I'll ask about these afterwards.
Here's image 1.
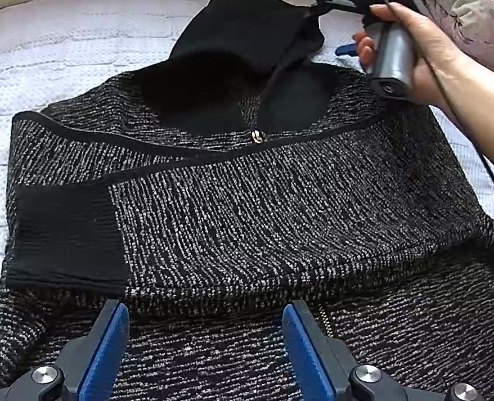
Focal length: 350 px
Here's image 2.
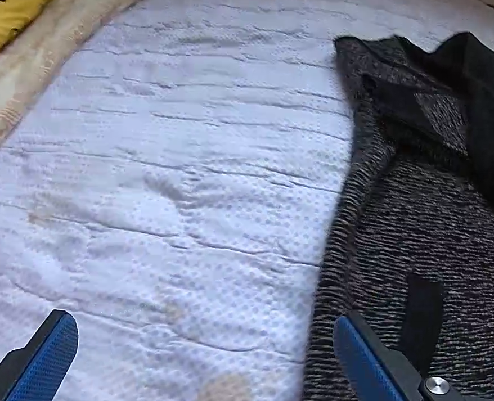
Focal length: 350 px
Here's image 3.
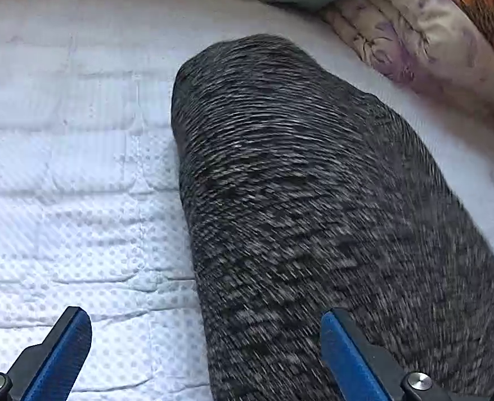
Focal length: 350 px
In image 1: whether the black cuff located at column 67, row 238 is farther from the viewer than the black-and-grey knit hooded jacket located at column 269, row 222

no

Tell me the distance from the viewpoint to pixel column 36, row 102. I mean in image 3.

24.3 cm

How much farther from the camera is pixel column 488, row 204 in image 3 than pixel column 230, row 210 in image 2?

10.9 cm

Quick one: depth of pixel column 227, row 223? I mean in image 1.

24.2 cm

